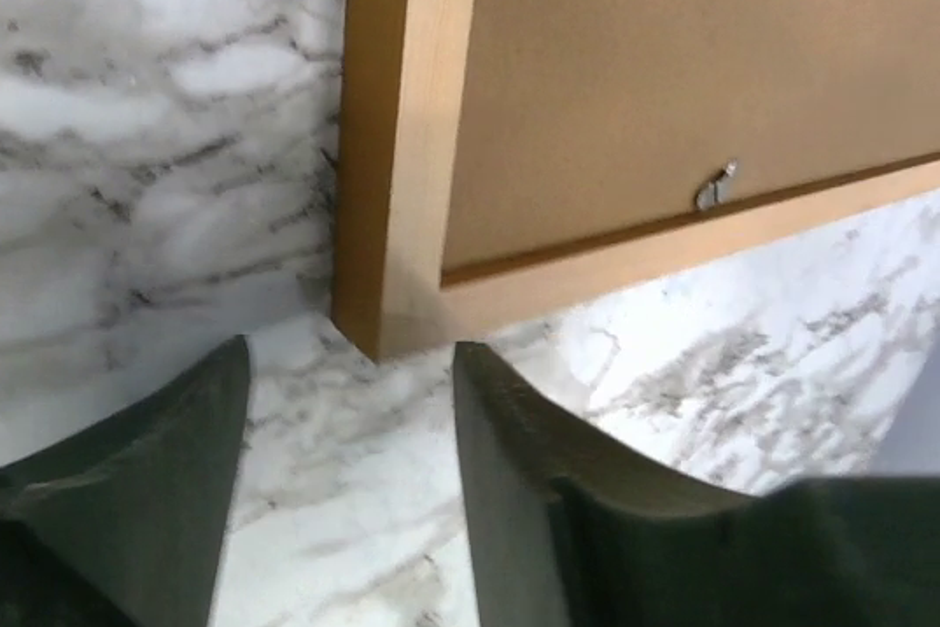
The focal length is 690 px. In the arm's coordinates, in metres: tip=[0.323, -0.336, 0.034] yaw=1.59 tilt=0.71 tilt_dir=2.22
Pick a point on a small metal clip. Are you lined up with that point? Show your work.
Small metal clip: at (713, 195)
Where the gripper would land if it went straight down: (344, 349)
Gap right in the image ≈ 0.129 m
Gap up in the image ≈ 0.010 m
Image right, in the arm's axes = (cos(yaw), sin(yaw)) = (cos(1.59), sin(1.59)) = (-0.019, 1.000)
Image up, in the arm's axes = (-sin(yaw), cos(yaw)) = (-1.000, -0.019)
Move = gap right × image right + gap up × image up = 0.129 × (-0.019, 1.000) + 0.010 × (-1.000, -0.019) = (-0.012, 0.129) m
Target = tip + move = (0.323, -0.336) + (-0.012, 0.129) = (0.311, -0.207) m
Distance to move = √((-0.012)² + 0.129²) = 0.130 m
Lined up (within 0.02 m)? 0.130 ≥ 0.02, so no
